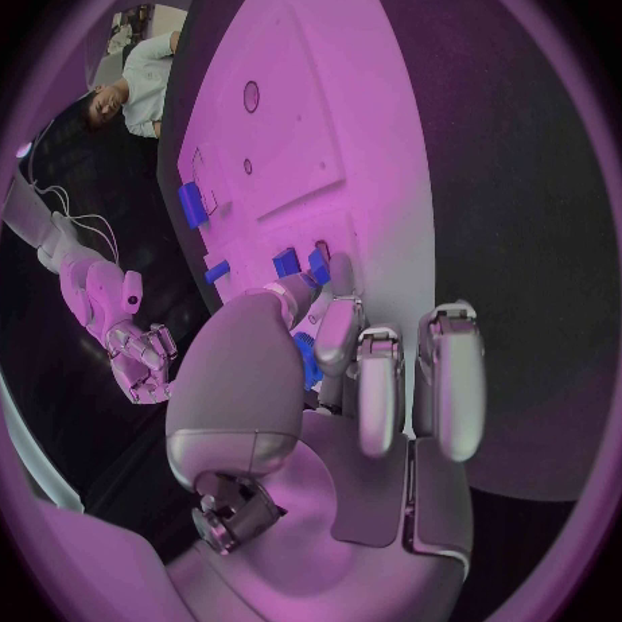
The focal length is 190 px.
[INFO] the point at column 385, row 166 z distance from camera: 9 centimetres.
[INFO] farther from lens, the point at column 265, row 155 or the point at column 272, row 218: The point at column 272, row 218.
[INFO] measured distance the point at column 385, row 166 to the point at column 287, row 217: 9 centimetres.
